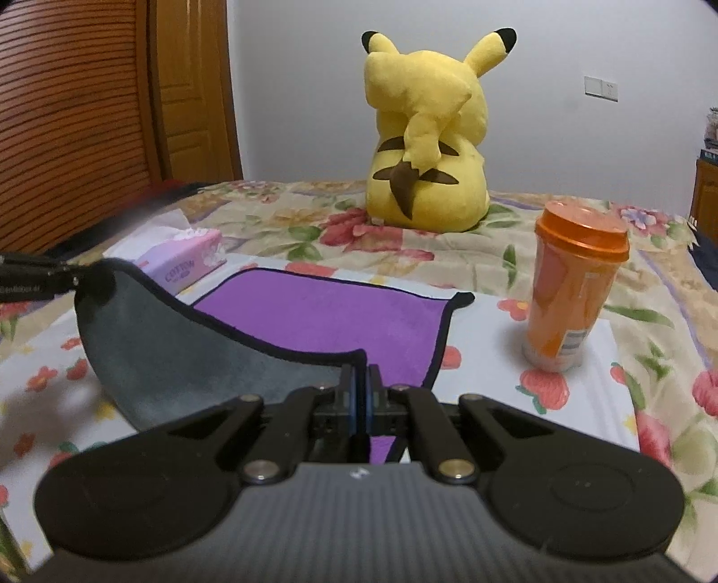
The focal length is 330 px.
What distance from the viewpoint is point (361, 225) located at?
0.60 meters

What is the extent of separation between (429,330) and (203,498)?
0.28 metres

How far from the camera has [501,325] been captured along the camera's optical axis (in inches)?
12.61

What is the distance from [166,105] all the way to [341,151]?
38.24 inches

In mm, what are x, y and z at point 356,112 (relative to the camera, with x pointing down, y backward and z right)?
(-917, -1491, -27)

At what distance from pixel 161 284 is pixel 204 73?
67.18 inches

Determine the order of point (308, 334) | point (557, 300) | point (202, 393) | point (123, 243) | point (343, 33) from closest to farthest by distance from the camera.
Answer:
point (202, 393) < point (557, 300) < point (308, 334) < point (123, 243) < point (343, 33)

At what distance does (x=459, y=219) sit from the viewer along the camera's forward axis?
57.2 centimetres

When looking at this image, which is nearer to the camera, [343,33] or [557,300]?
[557,300]

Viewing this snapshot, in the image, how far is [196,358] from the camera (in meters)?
0.19

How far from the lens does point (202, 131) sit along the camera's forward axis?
5.002 feet

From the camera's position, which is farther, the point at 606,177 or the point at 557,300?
the point at 606,177

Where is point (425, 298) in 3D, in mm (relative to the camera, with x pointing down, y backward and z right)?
(4, -362, 70)

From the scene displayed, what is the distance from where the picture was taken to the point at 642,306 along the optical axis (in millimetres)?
344

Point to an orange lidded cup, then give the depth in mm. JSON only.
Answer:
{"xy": [570, 292], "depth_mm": 215}

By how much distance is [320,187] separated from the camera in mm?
927

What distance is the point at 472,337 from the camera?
308 millimetres

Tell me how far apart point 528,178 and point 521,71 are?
514 mm
